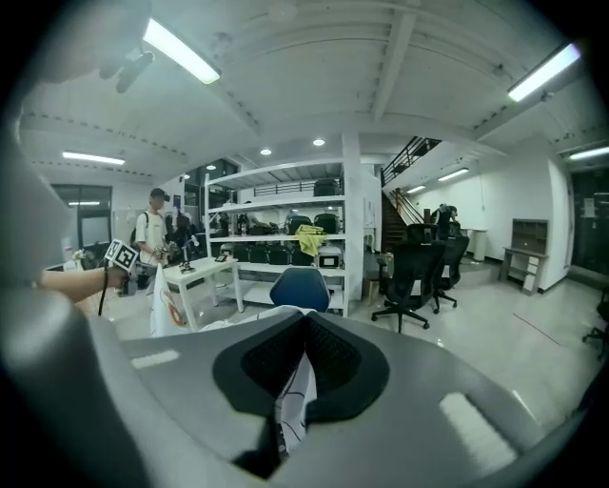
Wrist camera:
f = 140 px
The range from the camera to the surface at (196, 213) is 15.7 ft.
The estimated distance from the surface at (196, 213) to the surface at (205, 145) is 11.8 ft.
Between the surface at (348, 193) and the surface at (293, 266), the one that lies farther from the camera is the surface at (293, 266).
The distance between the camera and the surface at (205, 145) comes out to 7.1 ft.
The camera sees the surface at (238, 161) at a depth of 21.2 ft.
